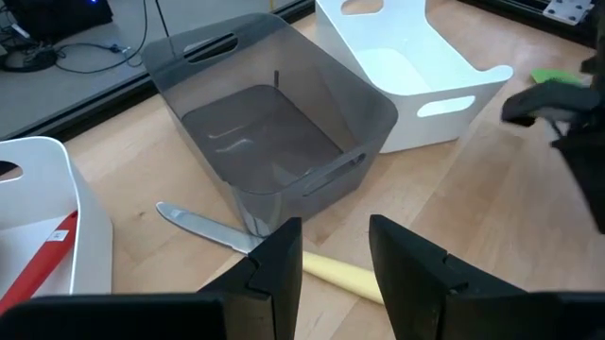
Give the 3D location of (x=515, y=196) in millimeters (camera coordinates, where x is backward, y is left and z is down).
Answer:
(-285, -197, 22)

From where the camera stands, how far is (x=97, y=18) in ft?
6.255

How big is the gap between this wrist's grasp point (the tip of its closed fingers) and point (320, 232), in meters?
0.143

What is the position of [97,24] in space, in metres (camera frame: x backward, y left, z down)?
(-1.920, 1.314, -0.946)

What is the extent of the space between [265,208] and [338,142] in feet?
0.433

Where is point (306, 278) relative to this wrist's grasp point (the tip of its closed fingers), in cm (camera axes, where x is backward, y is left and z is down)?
(-11.6, 0.9, 5.9)

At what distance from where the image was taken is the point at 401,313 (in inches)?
3.11

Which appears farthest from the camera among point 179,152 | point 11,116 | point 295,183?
point 11,116

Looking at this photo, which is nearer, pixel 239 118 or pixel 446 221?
pixel 446 221

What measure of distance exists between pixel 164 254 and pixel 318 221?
122mm

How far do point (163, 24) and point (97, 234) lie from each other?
2.136 meters

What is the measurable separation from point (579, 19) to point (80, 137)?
0.675 meters

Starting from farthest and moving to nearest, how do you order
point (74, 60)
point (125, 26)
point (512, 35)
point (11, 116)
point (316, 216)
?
point (125, 26)
point (74, 60)
point (11, 116)
point (512, 35)
point (316, 216)

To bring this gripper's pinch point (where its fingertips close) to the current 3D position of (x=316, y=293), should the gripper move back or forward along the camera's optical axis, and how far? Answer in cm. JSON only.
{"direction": "forward", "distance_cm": 11.0}

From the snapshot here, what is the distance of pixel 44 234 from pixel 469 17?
0.623 m

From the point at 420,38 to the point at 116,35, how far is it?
2.089 m

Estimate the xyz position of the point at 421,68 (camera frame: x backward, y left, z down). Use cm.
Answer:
(-37.9, -14.4, -13.0)

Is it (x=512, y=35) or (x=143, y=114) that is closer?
(x=143, y=114)

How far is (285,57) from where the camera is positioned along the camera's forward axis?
31.8 cm

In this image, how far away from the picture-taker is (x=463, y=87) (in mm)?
252

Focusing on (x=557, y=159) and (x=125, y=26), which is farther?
(x=125, y=26)

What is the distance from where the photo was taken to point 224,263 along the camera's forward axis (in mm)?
229

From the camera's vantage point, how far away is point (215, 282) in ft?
0.208

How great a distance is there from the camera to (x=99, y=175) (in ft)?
0.890

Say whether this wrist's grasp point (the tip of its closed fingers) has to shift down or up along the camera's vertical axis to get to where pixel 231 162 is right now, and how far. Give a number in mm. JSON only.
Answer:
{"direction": "up", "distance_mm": 29}

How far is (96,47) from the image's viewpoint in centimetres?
177.5

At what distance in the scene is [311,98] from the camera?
31.2cm
